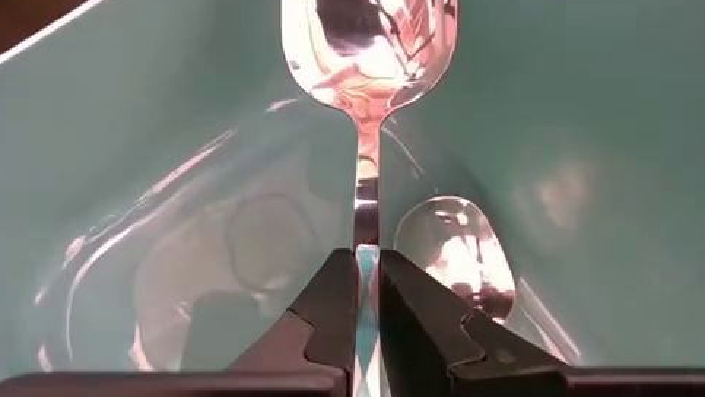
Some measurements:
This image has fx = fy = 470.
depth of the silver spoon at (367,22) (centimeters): 11
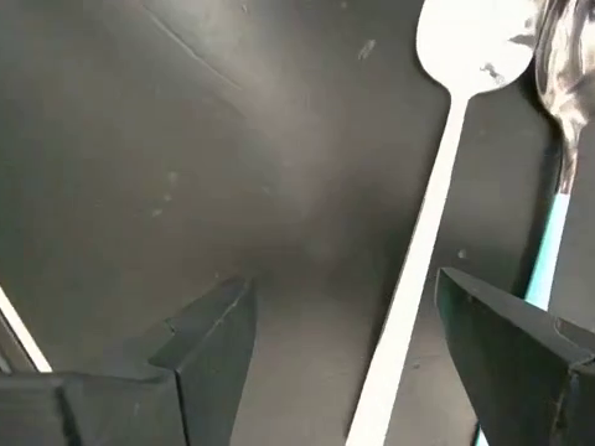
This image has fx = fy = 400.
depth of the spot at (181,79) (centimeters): 15
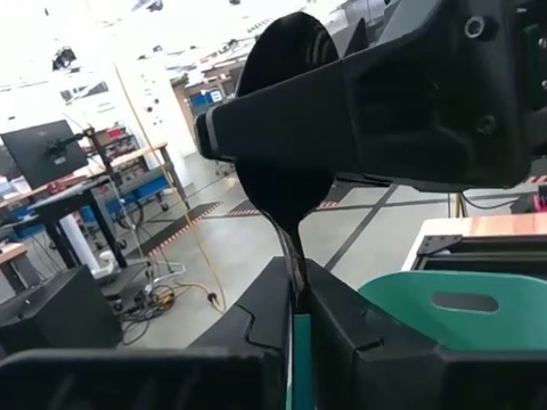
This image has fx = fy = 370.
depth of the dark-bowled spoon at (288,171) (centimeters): 10
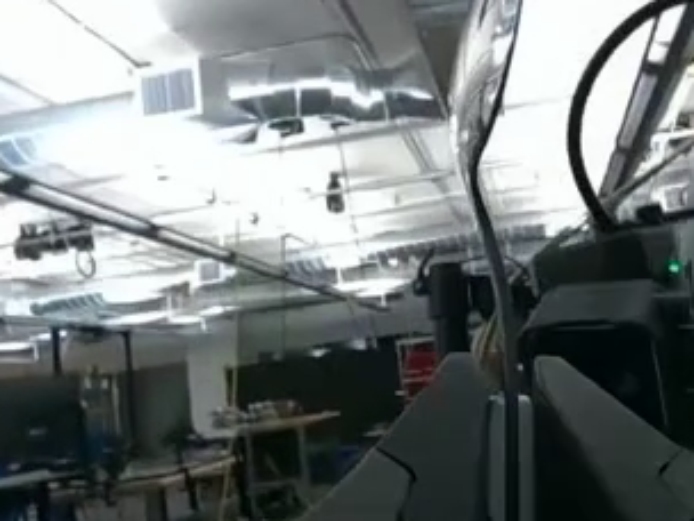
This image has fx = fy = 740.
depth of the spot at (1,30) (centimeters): 359
